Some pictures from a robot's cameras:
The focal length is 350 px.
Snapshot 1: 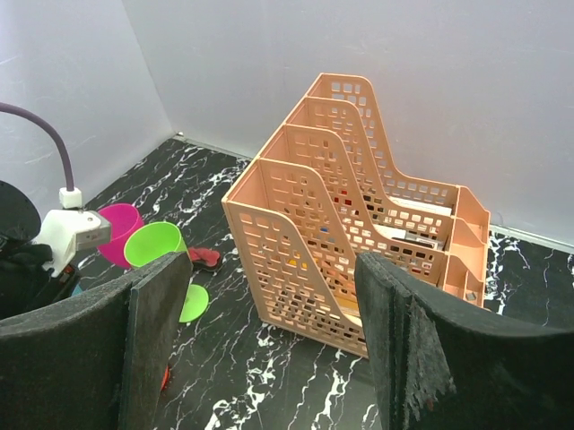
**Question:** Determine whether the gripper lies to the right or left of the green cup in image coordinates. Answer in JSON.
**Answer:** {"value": "right"}

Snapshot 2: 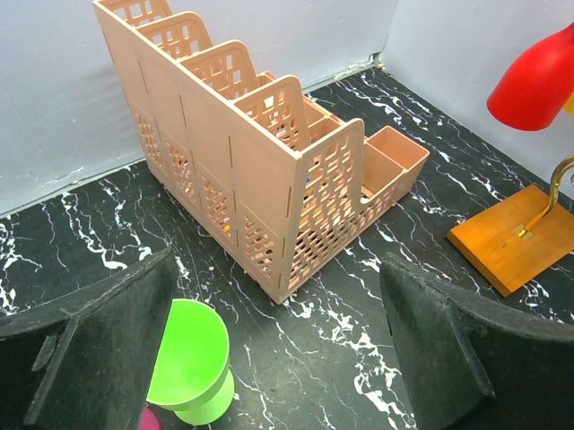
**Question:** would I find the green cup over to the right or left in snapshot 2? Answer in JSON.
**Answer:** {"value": "left"}

